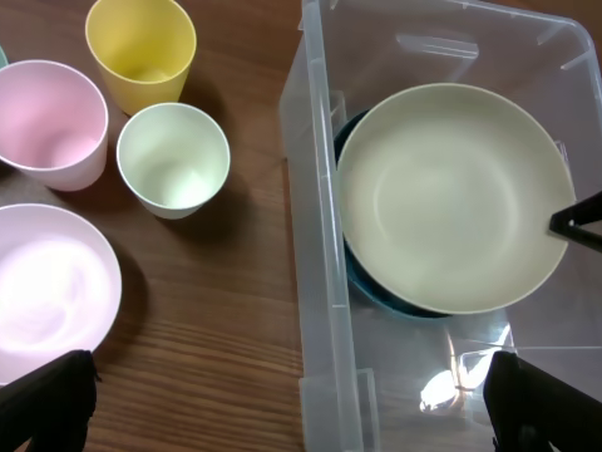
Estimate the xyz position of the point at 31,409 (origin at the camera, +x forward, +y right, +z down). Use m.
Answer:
(0.072, -0.049, 0.033)

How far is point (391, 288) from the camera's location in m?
0.328

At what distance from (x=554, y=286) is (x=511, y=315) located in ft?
0.203

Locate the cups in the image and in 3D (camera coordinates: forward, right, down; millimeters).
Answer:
(173, 156), at (350, -110, -60)

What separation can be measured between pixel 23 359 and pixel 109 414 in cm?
7.5

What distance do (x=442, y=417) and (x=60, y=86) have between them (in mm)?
431

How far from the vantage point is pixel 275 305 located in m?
0.363

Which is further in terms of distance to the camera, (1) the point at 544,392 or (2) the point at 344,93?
(2) the point at 344,93

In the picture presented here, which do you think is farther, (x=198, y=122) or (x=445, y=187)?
(x=445, y=187)

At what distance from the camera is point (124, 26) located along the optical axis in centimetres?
31.9

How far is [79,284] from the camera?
0.314 m

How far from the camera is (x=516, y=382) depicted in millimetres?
83

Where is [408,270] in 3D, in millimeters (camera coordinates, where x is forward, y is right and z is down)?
(344, 90, 37)

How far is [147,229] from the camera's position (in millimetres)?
342

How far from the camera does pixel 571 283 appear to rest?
368mm

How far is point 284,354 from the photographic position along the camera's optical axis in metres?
0.357

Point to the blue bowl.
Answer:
(368, 288)

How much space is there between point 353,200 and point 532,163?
0.160 m

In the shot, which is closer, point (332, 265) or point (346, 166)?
point (332, 265)
